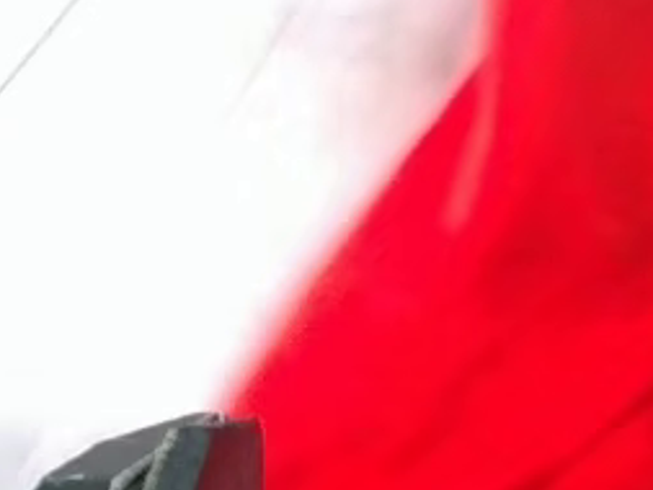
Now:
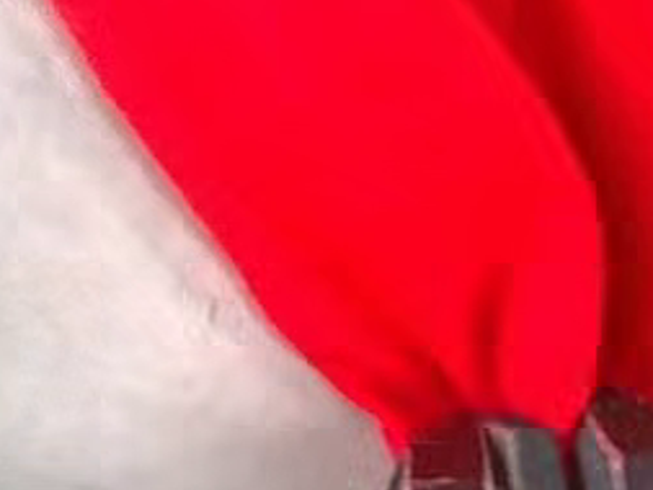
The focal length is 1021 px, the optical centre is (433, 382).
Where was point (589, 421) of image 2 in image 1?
moved
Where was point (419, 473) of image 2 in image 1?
on the gripper
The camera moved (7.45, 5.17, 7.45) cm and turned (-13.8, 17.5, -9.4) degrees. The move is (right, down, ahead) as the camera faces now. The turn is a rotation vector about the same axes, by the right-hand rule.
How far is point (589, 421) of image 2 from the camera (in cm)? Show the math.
Match in image 1: it moved, so can't triangulate
Depth ≈ 7.8 cm
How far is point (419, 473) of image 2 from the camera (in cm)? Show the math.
Match in image 1: it moves with the camera, so can't triangulate
Depth ≈ 7.2 cm
